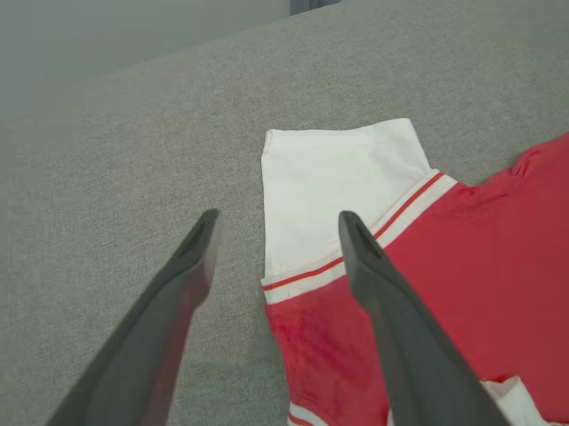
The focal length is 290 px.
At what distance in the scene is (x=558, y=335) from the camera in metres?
0.195

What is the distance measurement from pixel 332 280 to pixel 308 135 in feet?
0.399

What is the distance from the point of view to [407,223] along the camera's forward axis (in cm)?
22.2

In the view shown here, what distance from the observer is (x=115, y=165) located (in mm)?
251

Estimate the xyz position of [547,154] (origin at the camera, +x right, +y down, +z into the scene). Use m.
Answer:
(0.218, -0.048, 0.238)

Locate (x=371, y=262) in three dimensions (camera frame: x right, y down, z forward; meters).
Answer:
(0.024, 0.014, 0.083)

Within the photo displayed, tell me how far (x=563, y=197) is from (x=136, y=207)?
0.345 meters

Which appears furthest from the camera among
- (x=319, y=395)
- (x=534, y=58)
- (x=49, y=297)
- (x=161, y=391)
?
(x=534, y=58)

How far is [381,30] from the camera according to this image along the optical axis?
0.965 feet

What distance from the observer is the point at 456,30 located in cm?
29.0

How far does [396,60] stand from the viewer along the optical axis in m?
0.276

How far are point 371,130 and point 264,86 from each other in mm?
109

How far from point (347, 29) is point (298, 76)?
3.36 inches

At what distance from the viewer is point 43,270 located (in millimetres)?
226

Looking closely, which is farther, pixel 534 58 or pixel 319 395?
pixel 534 58

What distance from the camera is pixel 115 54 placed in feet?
1.750

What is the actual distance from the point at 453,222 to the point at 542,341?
9.5 cm

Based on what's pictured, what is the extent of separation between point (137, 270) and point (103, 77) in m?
0.220

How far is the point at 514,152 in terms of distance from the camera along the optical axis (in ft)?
0.788

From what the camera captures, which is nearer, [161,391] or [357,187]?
[161,391]

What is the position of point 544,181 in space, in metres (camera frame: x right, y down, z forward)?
(0.208, -0.025, 0.232)

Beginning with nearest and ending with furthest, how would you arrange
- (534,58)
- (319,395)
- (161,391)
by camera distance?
(161,391)
(319,395)
(534,58)

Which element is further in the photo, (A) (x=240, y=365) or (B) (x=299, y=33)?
(B) (x=299, y=33)
